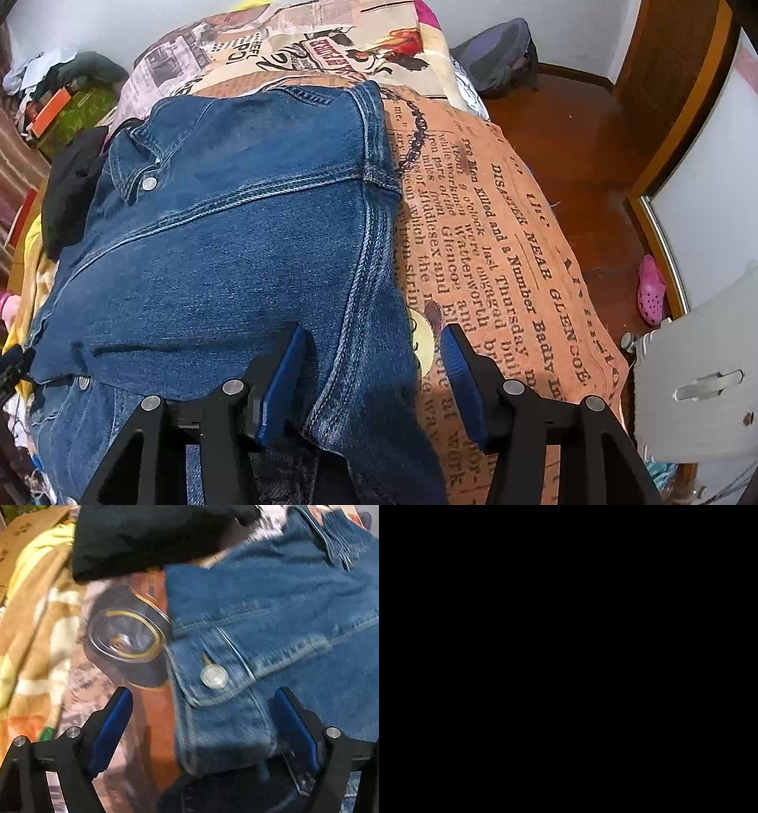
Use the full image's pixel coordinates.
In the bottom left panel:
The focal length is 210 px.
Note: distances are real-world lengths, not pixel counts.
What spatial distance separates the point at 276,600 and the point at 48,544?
370 mm

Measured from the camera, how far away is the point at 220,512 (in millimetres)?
216

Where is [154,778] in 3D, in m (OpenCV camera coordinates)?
(-0.033, 0.112, 0.171)

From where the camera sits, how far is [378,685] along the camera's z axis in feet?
0.376

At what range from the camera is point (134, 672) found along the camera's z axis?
0.734 ft

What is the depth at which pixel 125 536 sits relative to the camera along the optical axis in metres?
0.231

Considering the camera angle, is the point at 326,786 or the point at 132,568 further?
the point at 132,568

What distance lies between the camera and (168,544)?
0.251 meters

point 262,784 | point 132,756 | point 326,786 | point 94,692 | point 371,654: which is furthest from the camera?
point 94,692

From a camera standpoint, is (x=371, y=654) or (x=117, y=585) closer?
(x=371, y=654)

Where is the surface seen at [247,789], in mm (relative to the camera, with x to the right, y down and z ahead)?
(33, 80, 106)

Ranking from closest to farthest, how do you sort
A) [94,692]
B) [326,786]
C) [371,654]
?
[326,786], [371,654], [94,692]

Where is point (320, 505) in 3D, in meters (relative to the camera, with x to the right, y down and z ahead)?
(0.420, -0.485, 0.435)

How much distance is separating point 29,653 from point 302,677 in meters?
0.307

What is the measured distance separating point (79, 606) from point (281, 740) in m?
0.288

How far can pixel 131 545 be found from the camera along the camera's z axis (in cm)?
24.1

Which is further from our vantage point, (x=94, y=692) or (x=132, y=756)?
(x=94, y=692)

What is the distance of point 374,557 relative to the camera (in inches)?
7.78

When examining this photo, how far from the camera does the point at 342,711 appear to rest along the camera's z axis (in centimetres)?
11.4

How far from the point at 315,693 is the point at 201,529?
23.5 cm

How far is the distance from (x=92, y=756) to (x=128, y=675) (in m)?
0.160

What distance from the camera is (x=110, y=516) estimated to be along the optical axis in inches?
9.31
